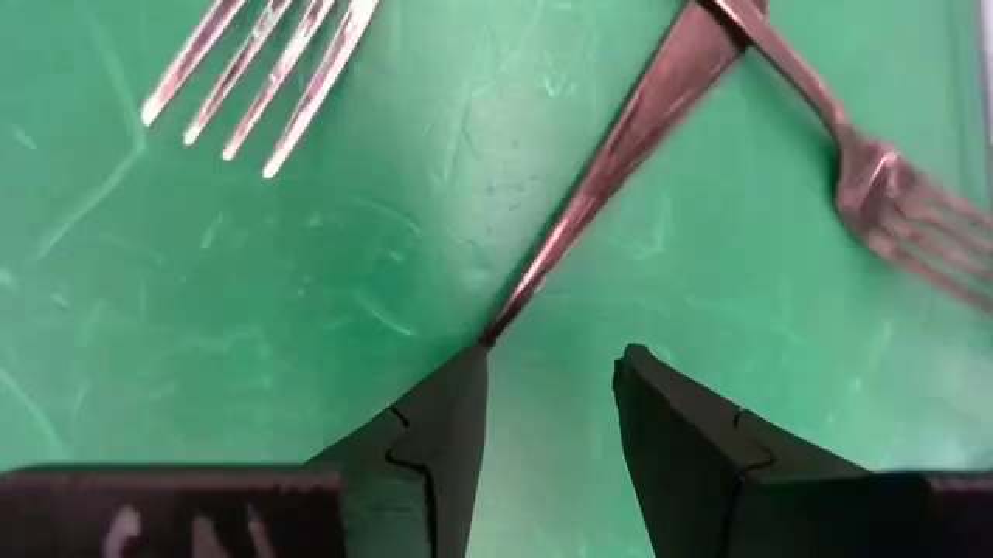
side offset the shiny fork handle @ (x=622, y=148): right by 18 mm
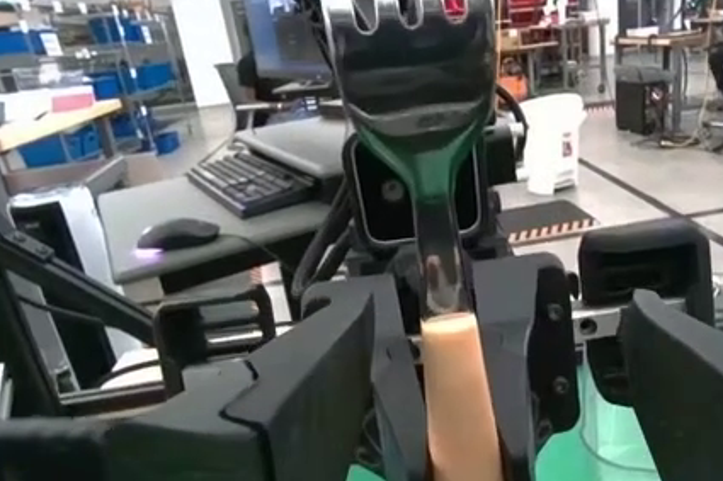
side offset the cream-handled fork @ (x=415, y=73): left by 17 mm
